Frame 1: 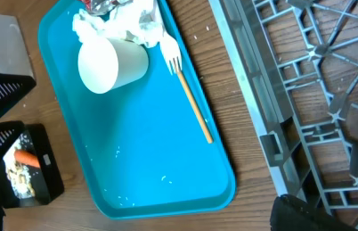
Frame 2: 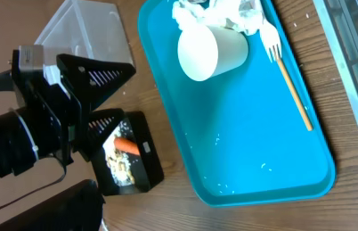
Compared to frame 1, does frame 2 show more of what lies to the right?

No

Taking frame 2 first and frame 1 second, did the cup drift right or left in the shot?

Left

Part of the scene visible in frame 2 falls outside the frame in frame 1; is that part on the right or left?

Left

